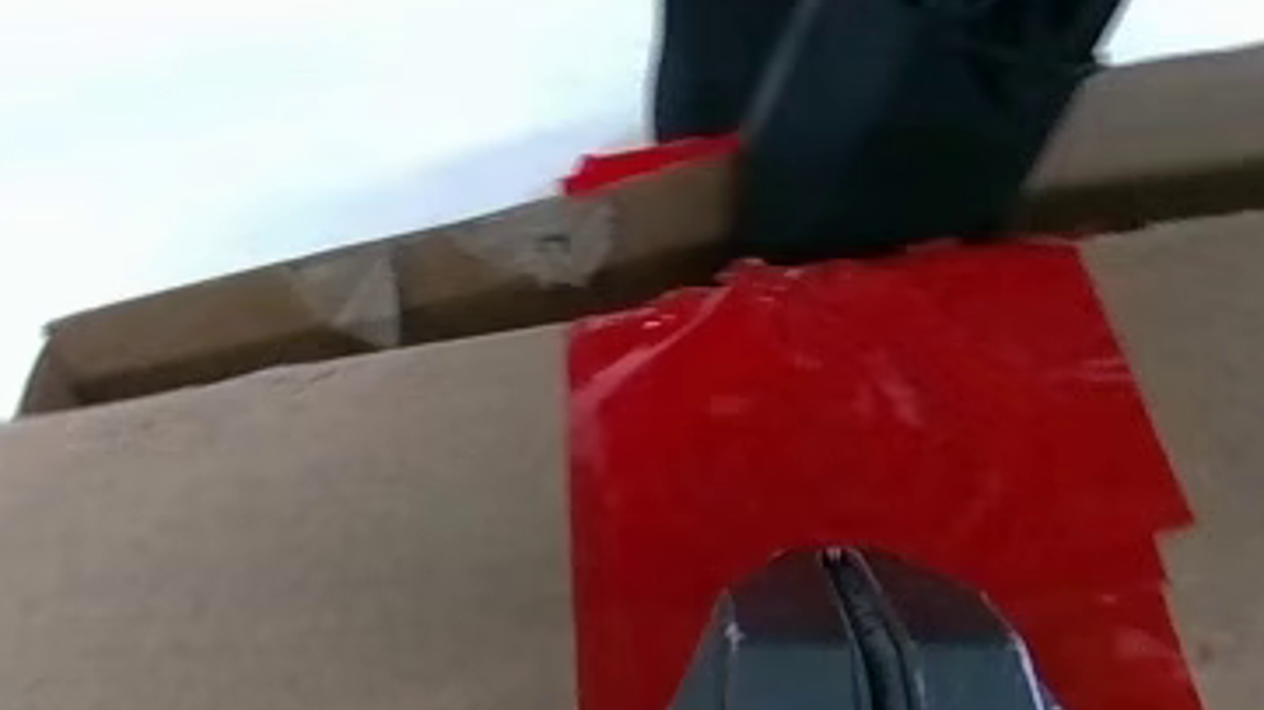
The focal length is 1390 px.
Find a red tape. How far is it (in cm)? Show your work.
Position in the image: (929, 407)
Endpoints: (576, 559), (1167, 531)
Apparent size = √((1167 - 576)² + (559 - 531)²) = 592 px
Real size ≈ 4.8 cm
Depth = focal length × real size / apparent size = 1390 × 4.8 / 592 = 11.3 cm
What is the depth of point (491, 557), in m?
0.113
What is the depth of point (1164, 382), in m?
0.120
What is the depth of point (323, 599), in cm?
11.3
